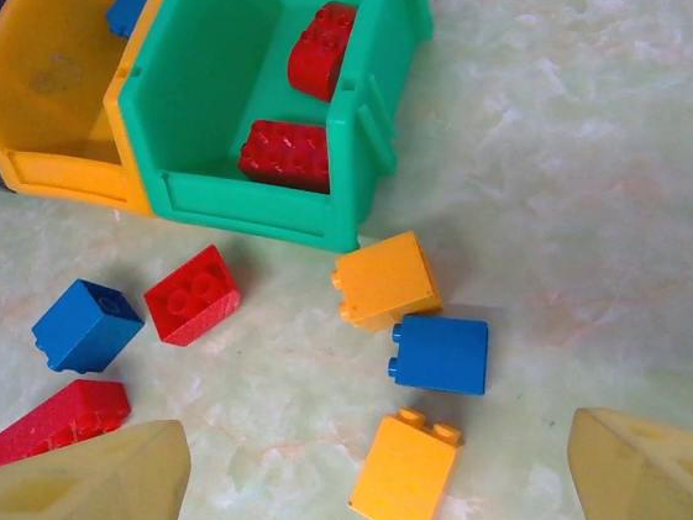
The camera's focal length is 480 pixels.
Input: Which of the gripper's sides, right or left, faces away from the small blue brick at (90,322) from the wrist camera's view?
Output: Right
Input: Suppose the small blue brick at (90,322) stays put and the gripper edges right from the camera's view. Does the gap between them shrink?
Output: No
